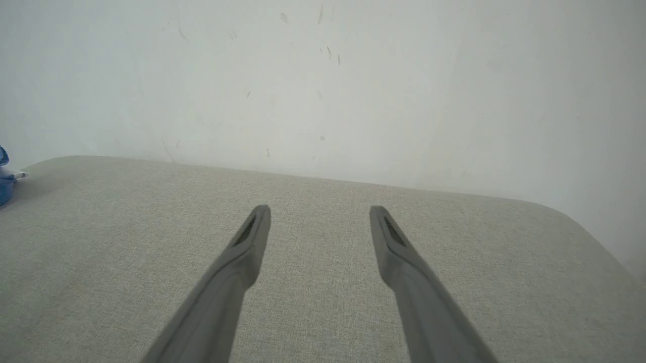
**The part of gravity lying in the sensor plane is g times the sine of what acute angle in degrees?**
61

